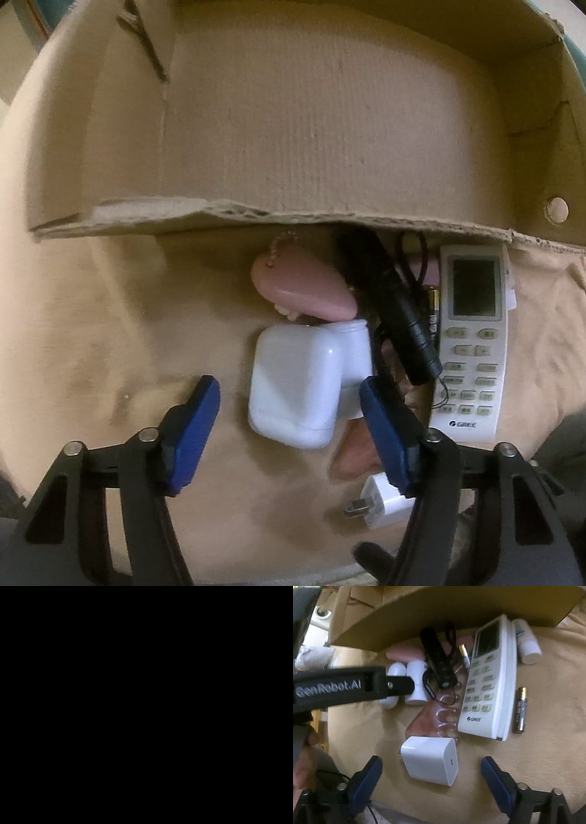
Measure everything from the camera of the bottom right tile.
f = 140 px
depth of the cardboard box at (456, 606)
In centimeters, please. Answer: 10.6 cm
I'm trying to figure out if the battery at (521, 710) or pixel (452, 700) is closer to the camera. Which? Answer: the battery at (521, 710)
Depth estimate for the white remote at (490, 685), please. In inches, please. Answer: 4.3 in
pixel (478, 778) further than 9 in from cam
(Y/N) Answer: N
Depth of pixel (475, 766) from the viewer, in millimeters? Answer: 129 mm
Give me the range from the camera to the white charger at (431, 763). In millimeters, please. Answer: 100 mm
